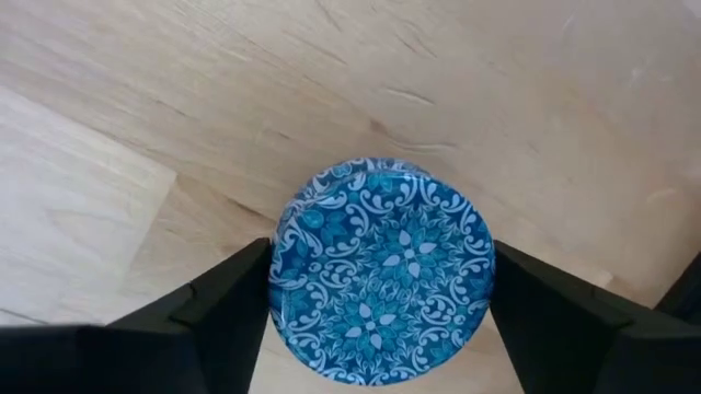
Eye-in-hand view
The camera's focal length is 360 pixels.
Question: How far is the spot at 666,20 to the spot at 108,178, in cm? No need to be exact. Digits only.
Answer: 19

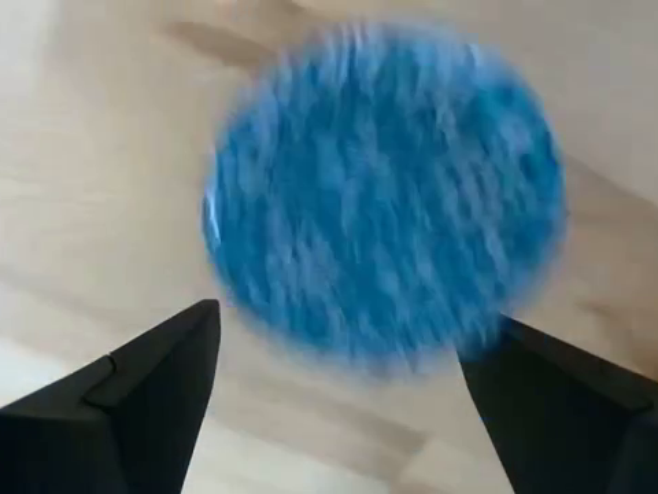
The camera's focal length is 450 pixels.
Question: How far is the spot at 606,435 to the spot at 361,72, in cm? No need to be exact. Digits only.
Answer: 6

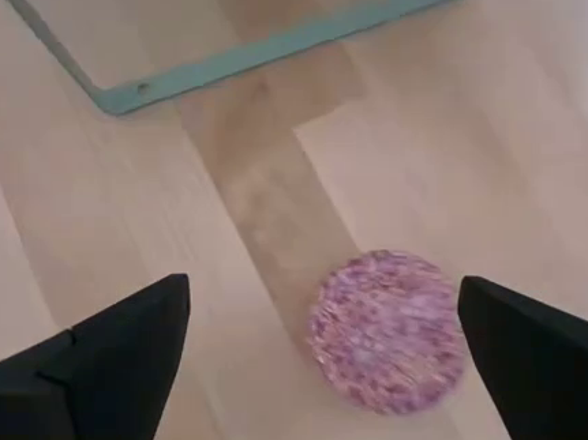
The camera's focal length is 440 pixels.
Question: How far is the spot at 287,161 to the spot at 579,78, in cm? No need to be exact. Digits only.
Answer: 17

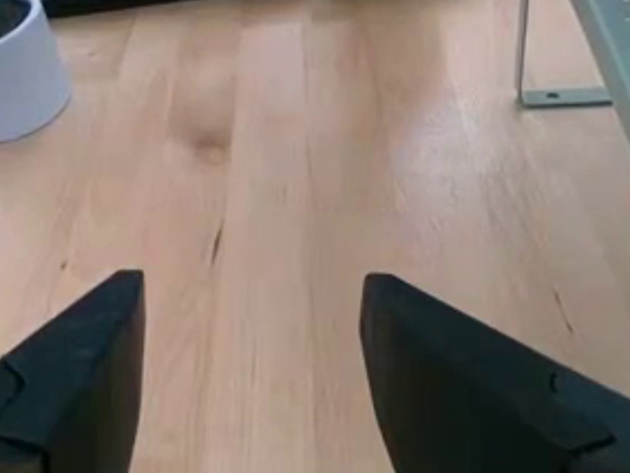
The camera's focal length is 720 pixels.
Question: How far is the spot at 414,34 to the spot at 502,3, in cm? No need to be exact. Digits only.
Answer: 7

